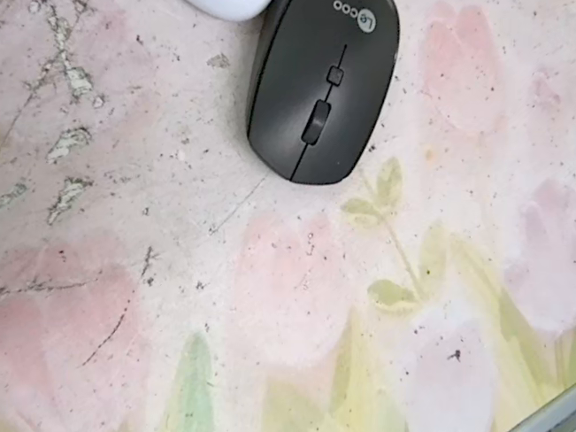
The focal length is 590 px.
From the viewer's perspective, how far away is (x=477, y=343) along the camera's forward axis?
30.0cm

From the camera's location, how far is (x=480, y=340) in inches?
11.85

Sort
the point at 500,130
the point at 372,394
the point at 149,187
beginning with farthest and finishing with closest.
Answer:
the point at 500,130 → the point at 372,394 → the point at 149,187

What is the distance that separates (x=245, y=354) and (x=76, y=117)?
0.113m

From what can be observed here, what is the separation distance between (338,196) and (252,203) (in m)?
0.042

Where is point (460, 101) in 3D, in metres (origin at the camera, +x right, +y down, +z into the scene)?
(0.088, -0.056, 0.302)

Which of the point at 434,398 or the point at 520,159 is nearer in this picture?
the point at 434,398

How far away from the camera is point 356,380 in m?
0.272

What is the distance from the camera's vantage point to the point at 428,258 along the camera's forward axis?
291 millimetres

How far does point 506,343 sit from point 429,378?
4.9 centimetres

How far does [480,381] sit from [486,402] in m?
0.010

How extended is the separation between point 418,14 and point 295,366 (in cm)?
17.0

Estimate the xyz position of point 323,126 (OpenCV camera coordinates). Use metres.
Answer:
(0.014, -0.035, 0.241)

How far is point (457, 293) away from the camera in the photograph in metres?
0.297

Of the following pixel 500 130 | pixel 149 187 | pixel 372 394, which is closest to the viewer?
pixel 149 187

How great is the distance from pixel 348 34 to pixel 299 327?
118 mm

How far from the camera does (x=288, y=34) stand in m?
0.235

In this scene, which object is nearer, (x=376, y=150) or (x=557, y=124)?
(x=376, y=150)

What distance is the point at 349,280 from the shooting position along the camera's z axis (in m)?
0.272

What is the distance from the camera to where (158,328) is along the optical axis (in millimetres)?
238

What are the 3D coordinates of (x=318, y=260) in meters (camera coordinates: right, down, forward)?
(0.013, 0.018, 0.267)

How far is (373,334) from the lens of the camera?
27.7cm
